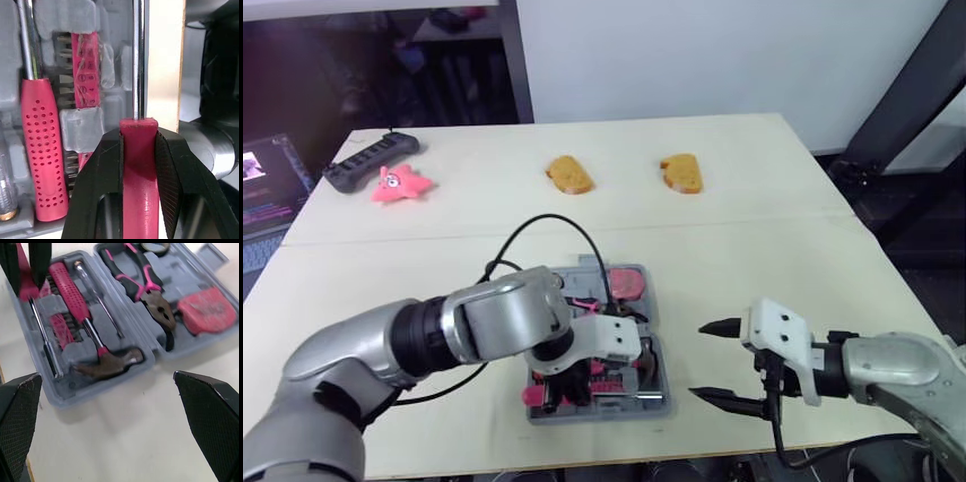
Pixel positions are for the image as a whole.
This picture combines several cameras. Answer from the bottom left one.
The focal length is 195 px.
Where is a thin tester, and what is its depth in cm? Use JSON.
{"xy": [98, 298], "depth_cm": 25.0}
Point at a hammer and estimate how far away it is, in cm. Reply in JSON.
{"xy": [106, 362], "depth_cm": 20.6}
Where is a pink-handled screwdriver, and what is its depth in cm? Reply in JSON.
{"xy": [66, 286], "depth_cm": 25.3}
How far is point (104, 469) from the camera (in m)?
0.182
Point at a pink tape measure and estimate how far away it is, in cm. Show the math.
Location: (208, 309)
Endpoints: (183, 323), (229, 302)
Span in the image = √((229 - 183)² + (323 - 302)²) = 51 px
True span ≈ 5.9 cm
Distance from the camera = focal length · true span / span in the image = 195 · 5.9 / 51 = 22.6 cm
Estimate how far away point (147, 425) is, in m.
0.194
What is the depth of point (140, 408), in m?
0.201
